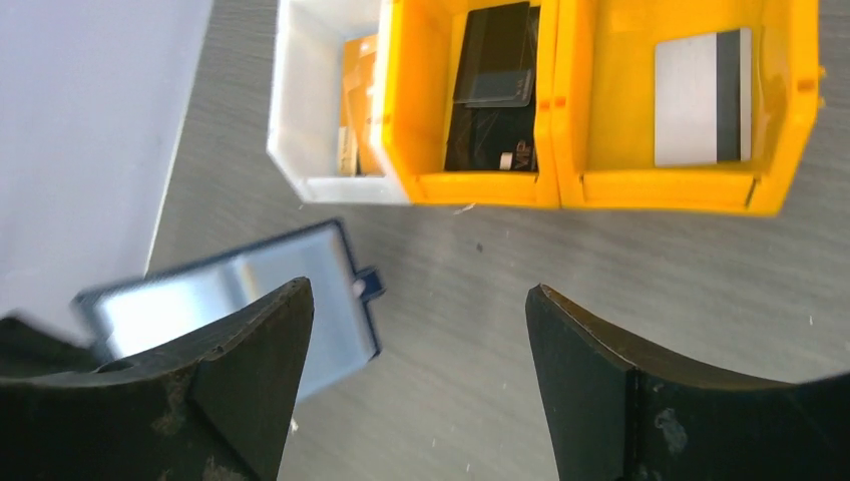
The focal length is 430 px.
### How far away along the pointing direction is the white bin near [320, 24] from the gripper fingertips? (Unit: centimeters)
Approx. 32.3 cm

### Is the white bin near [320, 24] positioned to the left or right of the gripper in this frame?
Left

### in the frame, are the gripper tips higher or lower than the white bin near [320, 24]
Lower

